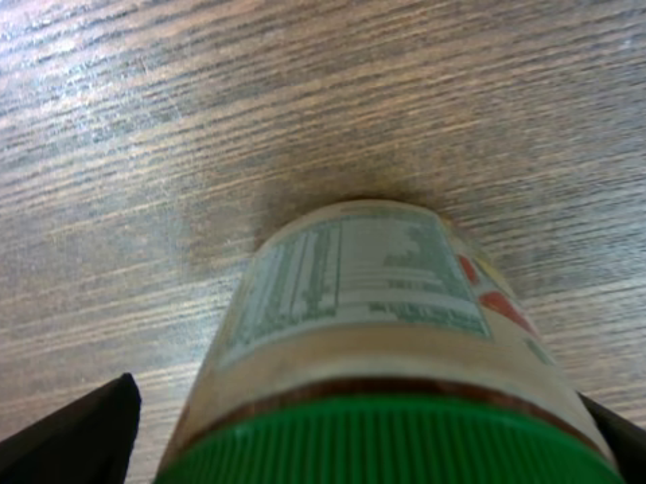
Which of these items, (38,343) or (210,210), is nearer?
(210,210)

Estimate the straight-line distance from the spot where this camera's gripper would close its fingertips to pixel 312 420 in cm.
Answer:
4.6

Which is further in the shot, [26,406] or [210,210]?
[26,406]

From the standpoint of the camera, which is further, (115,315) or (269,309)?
(115,315)

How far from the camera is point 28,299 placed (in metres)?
0.12

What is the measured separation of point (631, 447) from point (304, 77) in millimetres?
87

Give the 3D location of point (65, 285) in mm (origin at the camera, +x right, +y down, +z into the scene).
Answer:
(-69, 12, 119)

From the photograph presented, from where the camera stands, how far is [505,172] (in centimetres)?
9.7

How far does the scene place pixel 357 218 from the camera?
0.09 metres

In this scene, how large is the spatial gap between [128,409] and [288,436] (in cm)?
5.6

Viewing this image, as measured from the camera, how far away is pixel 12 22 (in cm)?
9.1

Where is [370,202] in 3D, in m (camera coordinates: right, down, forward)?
(0.011, -0.009, 0.100)

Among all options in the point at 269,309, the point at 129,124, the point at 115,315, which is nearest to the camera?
the point at 269,309

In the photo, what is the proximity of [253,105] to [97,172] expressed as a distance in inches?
1.63

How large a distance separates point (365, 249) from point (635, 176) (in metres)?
0.07

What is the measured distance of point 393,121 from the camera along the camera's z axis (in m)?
0.09

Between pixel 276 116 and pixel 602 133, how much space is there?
71 mm

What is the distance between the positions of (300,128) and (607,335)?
0.10 metres

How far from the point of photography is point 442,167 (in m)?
0.10

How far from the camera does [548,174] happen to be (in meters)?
0.10

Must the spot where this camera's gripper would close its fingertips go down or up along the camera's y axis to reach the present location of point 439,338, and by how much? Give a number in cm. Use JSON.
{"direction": "up", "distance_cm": 2.1}

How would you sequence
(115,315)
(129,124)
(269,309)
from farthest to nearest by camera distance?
1. (115,315)
2. (129,124)
3. (269,309)

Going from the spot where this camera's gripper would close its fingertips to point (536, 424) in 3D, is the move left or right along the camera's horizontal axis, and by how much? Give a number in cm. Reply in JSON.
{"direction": "right", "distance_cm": 2.4}

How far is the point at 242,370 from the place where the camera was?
6.4 centimetres

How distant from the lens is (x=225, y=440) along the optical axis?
0.180 feet

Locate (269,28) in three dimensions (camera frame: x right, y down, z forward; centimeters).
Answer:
(-1.1, -4.3, 8.8)

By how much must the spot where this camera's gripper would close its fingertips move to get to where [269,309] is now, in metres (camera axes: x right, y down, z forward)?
(-0.012, -0.023, -0.021)
